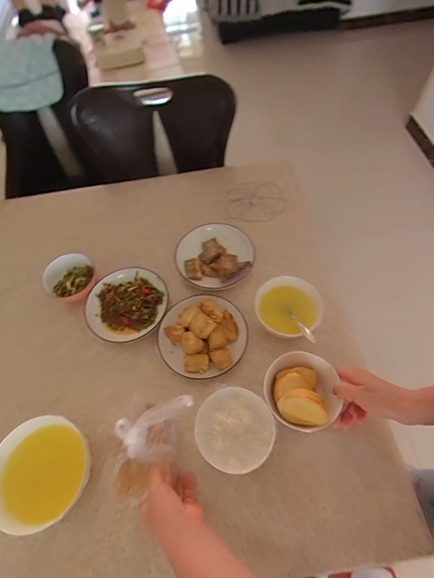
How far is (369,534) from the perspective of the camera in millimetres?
491

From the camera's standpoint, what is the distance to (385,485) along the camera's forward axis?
525 mm

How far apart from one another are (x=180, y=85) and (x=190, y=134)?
12.5 centimetres

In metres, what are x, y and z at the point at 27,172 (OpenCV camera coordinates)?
(-0.747, -0.460, 1.288)

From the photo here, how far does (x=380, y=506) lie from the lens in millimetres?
510

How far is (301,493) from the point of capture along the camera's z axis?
528 millimetres

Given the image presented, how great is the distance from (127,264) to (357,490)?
0.664 m

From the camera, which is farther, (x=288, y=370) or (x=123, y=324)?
(x=123, y=324)

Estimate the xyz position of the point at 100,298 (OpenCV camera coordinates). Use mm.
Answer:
(-255, 21, 710)

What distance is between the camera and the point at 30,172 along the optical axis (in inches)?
50.82

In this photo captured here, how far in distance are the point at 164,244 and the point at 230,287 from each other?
0.226m

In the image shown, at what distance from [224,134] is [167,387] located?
71.2 cm

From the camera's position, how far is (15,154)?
4.019 ft

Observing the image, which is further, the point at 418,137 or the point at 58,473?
the point at 418,137

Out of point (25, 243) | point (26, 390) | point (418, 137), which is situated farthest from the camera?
point (418, 137)

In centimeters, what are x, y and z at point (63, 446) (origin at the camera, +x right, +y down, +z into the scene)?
(-24.7, 25.3, 52.4)

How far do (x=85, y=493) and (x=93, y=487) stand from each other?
1.5 centimetres

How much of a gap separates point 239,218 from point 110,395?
1.666 ft

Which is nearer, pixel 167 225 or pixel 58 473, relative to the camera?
pixel 58 473

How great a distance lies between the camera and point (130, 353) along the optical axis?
656 mm

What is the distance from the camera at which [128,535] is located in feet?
1.695

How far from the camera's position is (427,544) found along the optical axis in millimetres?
476

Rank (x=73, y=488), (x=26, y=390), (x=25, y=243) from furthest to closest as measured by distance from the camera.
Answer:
(x=25, y=243) → (x=26, y=390) → (x=73, y=488)
